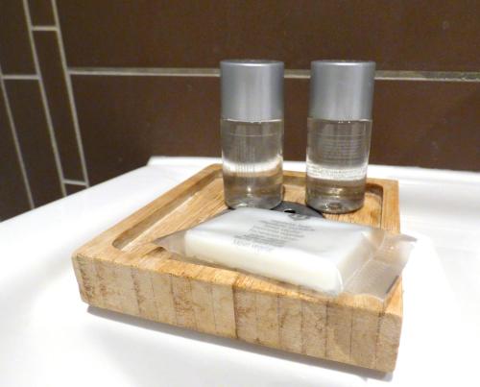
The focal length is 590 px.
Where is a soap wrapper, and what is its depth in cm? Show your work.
Location: (298, 251)
Edges: (154, 241), (405, 262)
Size in pixels = sqrt((405 - 154)^2 + (262 - 241)^2) = 252 px
Real size: about 9.4 cm
Depth = focal length * real size / size in pixels = 590 * 9.4 / 252 = 22.0 cm
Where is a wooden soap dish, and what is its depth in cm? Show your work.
Location: (231, 291)
Edges: (76, 251), (401, 314)
Size in pixels = sqrt((401 - 76)^2 + (314 - 251)^2) = 331 px
Real size: about 12.1 cm
Depth = focal length * real size / size in pixels = 590 * 12.1 / 331 = 21.6 cm
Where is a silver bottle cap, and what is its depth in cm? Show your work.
Location: (342, 89)
Edges: (310, 97), (373, 82)
Size in pixels = sqrt((373 - 310)^2 + (97 - 82)^2) = 65 px
Real size: about 2.7 cm
Depth = focal length * real size / size in pixels = 590 * 2.7 / 65 = 24.5 cm
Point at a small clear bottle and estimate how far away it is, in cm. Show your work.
Location: (338, 133)
Edges: (334, 212), (344, 62)
Size in pixels = sqrt((344 - 334)^2 + (212 - 62)^2) = 150 px
Real size: about 6.6 cm
Depth = focal length * real size / size in pixels = 590 * 6.6 / 150 = 26.0 cm
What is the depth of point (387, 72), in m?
0.298
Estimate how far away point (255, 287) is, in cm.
20.6
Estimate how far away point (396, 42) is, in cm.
29.1
